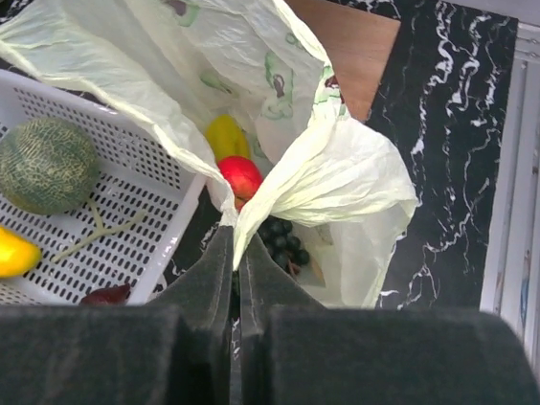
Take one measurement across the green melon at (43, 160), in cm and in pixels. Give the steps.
Real size ≈ 11.2 cm
Endpoints: (33, 120), (57, 213)
Size in the image = sqrt((57 - 33)^2 + (213 - 120)^2) = 96 px
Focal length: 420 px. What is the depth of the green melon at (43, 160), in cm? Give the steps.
Depth = focal length * real size / size in the image = 420 * 11.2 / 96 = 49.0 cm
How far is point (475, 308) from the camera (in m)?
0.50
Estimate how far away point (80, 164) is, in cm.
48.7
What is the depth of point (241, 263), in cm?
10.8
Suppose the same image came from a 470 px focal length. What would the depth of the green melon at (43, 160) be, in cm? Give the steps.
Depth = focal length * real size / size in the image = 470 * 11.2 / 96 = 54.8 cm
